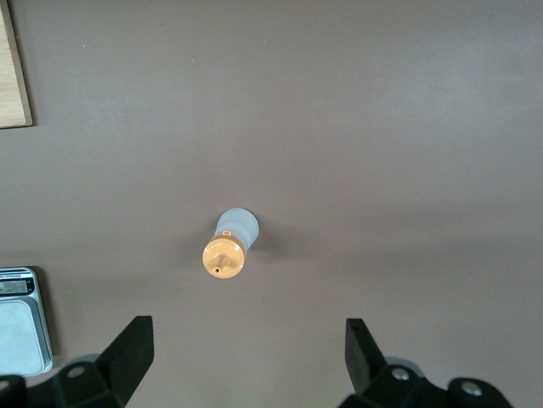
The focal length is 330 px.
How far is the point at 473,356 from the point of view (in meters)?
0.602

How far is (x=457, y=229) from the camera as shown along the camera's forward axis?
0.561 m

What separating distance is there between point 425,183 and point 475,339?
0.309 m

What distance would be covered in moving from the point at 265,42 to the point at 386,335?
21.53 inches

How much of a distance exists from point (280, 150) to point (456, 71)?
0.305m

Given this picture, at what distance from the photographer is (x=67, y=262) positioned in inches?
23.11

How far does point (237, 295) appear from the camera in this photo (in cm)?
59.1

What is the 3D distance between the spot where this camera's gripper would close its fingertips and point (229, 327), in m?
0.474

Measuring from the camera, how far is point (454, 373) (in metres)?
0.609

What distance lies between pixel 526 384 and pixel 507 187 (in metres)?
0.378

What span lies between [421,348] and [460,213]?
0.257 meters

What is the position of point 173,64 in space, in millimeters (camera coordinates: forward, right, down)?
(524, -161, -226)

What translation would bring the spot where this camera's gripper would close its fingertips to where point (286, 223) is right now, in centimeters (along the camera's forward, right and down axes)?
(40.2, 3.3, -2.9)

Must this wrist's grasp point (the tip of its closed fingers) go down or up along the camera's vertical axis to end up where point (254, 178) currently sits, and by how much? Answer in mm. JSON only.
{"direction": "up", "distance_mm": 105}

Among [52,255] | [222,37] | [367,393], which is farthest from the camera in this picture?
[52,255]

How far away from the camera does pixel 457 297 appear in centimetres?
58.3

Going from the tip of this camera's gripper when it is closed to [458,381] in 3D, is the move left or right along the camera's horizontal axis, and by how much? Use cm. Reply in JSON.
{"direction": "right", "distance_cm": 6.8}

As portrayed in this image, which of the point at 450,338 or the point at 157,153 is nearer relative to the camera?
the point at 157,153

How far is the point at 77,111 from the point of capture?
0.541m

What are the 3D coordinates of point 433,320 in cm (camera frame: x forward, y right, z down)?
(59.1, 29.1, 20.9)

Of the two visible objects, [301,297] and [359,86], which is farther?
[301,297]

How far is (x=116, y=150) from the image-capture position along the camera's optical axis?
550 millimetres

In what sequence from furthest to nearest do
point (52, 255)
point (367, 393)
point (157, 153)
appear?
point (52, 255) > point (157, 153) > point (367, 393)

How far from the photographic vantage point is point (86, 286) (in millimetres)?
595

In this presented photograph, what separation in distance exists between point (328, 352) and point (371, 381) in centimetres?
54.3

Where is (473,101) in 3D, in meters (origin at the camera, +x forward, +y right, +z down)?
(0.524, 0.323, -0.167)
